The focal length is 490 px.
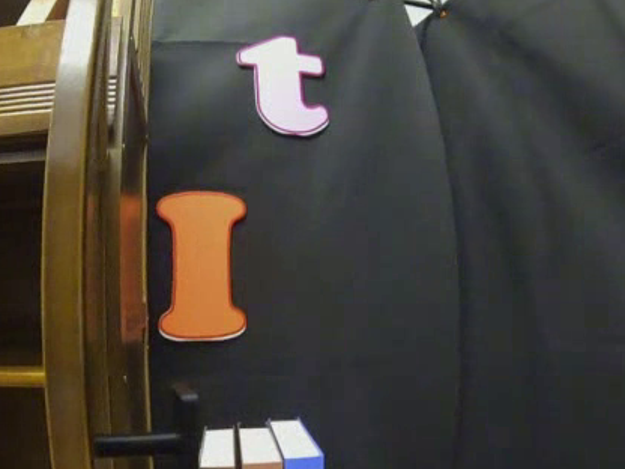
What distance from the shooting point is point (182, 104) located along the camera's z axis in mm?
975

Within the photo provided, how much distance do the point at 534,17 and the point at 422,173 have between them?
50.3 centimetres

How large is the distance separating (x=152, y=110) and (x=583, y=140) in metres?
0.858

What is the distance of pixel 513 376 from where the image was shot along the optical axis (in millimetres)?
864

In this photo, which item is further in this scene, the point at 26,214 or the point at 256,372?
the point at 256,372

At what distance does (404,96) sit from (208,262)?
655 millimetres

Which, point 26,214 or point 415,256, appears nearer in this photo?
point 26,214

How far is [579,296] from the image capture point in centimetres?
77.0

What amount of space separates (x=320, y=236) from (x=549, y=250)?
0.461 m

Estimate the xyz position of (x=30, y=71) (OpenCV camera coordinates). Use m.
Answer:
(-0.252, -0.188, 0.377)

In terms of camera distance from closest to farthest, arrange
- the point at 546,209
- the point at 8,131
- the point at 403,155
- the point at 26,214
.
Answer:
the point at 8,131
the point at 26,214
the point at 546,209
the point at 403,155

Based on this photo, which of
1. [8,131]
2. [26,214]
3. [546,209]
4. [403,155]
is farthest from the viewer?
[403,155]

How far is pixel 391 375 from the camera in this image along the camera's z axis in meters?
0.956

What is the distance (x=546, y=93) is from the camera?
2.865 feet

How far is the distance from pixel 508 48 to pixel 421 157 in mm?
370

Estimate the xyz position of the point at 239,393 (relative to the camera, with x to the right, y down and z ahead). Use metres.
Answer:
(-0.135, 0.349, 0.882)

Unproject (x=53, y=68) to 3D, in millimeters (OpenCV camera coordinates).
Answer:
(-230, -189, 385)

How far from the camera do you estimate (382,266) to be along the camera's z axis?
1.004 metres

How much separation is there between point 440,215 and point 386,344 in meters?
0.344

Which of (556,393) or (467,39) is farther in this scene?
(467,39)

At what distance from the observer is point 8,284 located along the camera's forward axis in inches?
25.22

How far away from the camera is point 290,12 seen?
3.701ft

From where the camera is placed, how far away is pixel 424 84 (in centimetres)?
114.4
